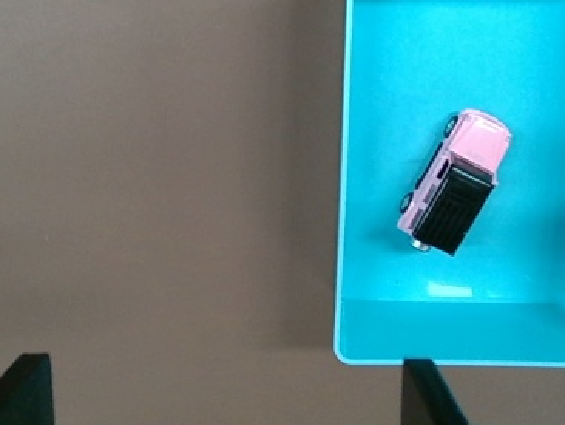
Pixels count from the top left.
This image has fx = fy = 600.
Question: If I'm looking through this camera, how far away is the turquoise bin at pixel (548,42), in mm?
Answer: 514 mm.

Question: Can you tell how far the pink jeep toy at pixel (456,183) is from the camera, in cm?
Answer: 48.9 cm.

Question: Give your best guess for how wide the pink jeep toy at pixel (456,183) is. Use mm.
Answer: 54 mm.

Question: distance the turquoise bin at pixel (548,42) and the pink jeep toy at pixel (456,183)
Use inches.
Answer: 6.0 in.

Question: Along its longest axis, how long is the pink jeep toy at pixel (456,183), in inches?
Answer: 5.1 in.

